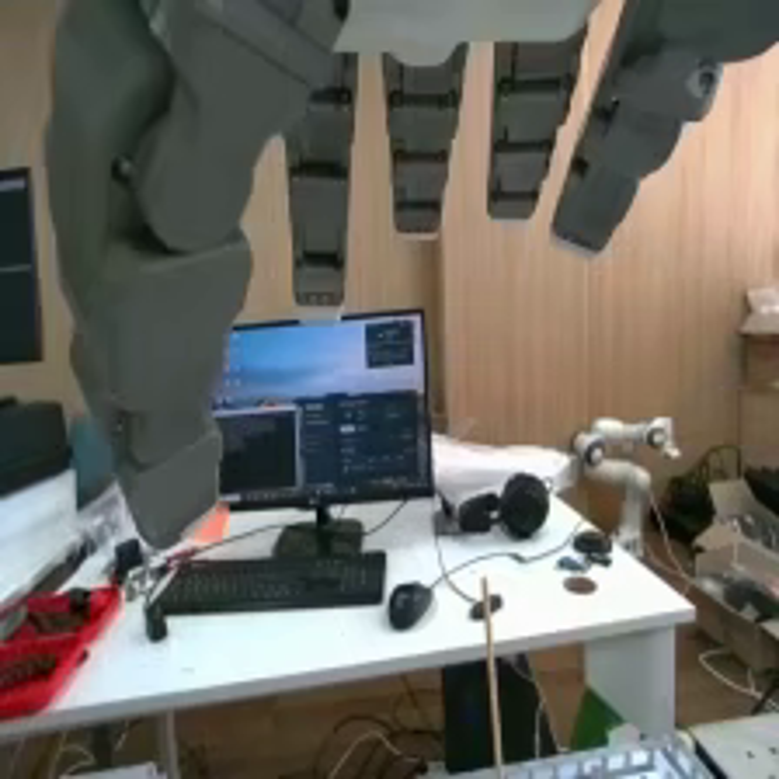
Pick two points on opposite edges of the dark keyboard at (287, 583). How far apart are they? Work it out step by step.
True size ≈ 43.6 cm
Edge pixels: (164, 589), (383, 580)
Size in the image = √((383 − 164)² + (589 − 580)²) = 219 px
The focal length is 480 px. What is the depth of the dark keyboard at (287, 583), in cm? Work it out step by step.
Distance = focal length × true size / size in the image = 480 × 43.6 / 219 = 95.6 cm
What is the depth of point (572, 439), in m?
2.705
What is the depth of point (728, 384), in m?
2.964
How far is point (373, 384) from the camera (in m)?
1.083
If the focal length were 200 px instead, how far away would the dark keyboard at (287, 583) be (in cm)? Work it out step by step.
Distance = focal length × true size / size in the image = 200 × 43.6 / 219 = 39.8 cm
